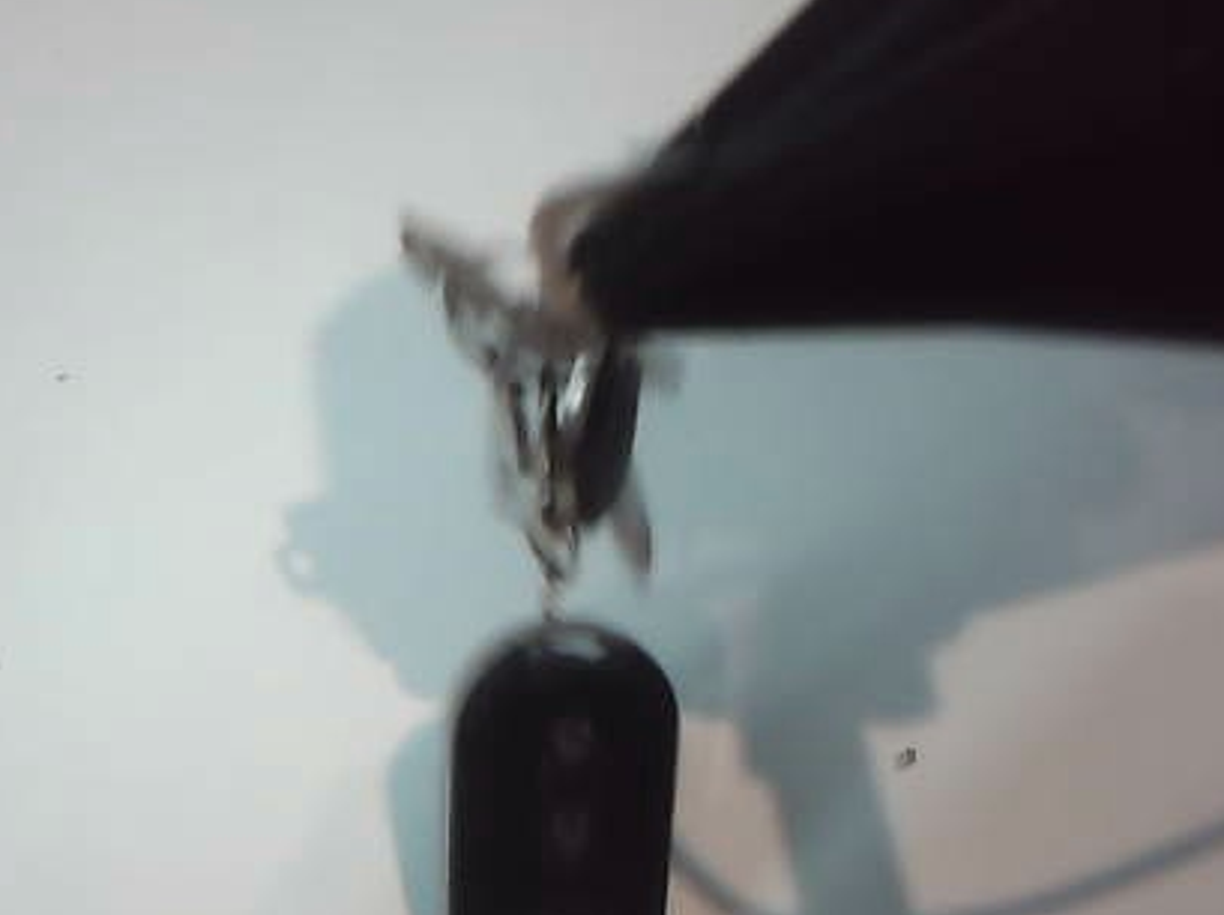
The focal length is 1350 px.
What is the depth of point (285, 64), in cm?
29.3
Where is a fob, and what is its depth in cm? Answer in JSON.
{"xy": [570, 719], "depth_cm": 19.6}
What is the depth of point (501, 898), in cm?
20.3
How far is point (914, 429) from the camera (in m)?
0.276
